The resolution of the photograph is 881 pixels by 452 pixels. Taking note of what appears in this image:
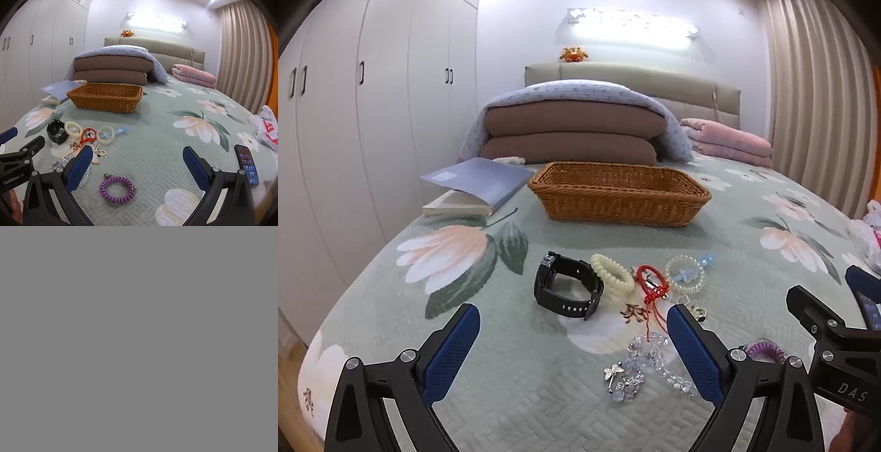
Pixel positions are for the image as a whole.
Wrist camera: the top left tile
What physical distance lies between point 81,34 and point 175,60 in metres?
1.83

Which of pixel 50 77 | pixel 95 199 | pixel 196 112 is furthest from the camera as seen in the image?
pixel 50 77

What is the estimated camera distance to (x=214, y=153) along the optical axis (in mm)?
217

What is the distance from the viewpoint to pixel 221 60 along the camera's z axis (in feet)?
4.89

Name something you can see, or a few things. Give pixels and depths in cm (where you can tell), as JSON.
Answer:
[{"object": "plastic bag", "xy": [265, 128]}, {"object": "black watch", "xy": [55, 131], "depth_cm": 22.6}, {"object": "red cord", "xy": [88, 136]}, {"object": "wicker basket", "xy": [106, 97], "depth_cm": 31.2}, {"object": "clear bead bracelet", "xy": [106, 134]}, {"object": "purple coil bracelet", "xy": [115, 189]}]

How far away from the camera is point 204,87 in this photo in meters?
1.10

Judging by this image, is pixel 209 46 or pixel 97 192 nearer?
pixel 97 192

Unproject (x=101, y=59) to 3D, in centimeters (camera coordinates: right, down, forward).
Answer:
(-27.0, -41.5, 67.2)

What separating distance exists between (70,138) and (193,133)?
34.4cm

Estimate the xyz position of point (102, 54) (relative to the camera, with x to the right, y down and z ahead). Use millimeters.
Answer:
(-268, -459, 662)

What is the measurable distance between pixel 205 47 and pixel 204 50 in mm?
69

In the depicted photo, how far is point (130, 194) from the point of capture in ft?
0.42

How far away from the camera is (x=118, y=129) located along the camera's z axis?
0.929 feet

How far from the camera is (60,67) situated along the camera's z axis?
1.13m

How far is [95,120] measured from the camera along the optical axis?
31.0 cm

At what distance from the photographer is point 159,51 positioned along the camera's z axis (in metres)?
1.55

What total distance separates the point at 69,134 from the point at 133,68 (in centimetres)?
66.5
